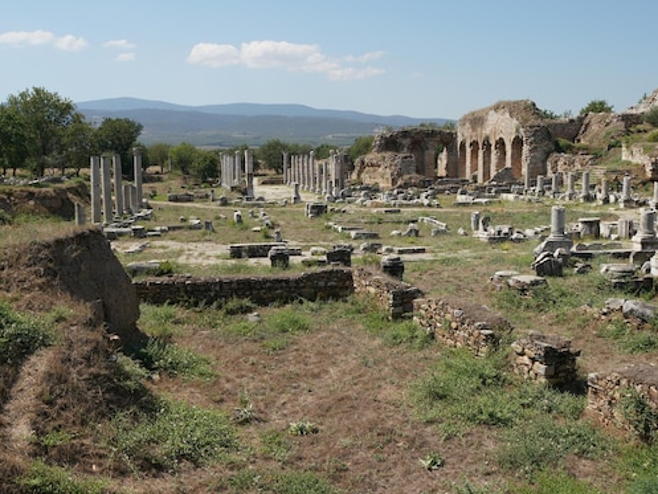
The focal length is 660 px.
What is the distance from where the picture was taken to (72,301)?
9074mm

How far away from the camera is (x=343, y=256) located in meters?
17.2

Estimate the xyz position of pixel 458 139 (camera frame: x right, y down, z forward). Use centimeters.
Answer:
(1264, -1044, 6502)

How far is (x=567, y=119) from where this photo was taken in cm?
5476

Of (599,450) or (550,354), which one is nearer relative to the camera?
(599,450)

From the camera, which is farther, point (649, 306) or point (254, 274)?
point (254, 274)

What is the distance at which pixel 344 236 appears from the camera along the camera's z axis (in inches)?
1014

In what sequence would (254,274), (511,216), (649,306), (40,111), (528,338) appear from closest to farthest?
(528,338)
(649,306)
(254,274)
(511,216)
(40,111)

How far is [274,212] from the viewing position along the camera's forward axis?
3708 centimetres

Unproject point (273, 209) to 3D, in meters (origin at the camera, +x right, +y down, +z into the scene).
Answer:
(-3.27, -2.17, 39.01)

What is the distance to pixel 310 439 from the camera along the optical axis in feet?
24.4

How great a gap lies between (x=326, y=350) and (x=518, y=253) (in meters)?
10.7

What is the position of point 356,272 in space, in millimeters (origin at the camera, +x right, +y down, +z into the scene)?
(594, 539, 14223)

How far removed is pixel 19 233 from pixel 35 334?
133 inches

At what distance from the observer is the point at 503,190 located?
144 ft

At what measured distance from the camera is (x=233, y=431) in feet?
24.5

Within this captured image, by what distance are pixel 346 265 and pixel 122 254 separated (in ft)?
27.4

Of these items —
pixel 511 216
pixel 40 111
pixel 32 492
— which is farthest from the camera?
pixel 40 111

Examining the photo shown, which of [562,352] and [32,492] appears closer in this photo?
[32,492]

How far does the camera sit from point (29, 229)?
10.9 m

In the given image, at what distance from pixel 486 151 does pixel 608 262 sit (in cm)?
4495

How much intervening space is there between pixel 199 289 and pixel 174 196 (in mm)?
36302

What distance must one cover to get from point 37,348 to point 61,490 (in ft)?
8.26
